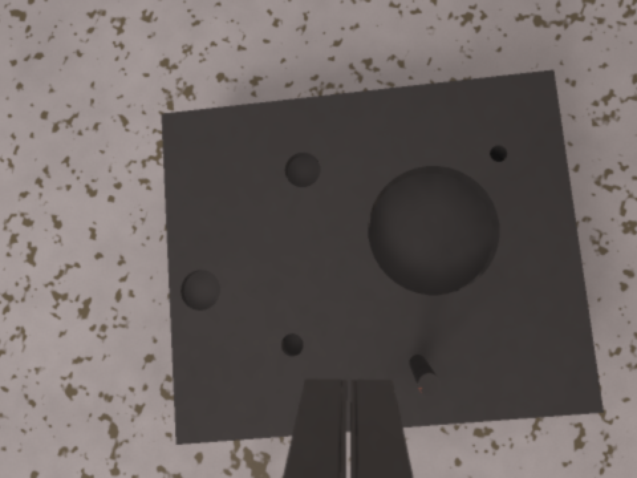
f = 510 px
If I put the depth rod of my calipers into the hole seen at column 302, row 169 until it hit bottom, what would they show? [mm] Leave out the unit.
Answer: 5
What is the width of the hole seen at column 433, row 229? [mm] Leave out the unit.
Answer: 54
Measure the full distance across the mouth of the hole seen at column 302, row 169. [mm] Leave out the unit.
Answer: 15
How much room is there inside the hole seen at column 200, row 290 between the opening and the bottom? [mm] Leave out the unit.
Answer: 4
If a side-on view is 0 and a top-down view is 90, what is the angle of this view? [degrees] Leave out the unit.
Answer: 80
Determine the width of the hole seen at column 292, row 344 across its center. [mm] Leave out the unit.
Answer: 9
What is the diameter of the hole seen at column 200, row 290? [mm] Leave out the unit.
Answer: 17
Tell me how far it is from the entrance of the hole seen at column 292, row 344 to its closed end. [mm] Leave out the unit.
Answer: 6
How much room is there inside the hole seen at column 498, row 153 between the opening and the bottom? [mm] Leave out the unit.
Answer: 12
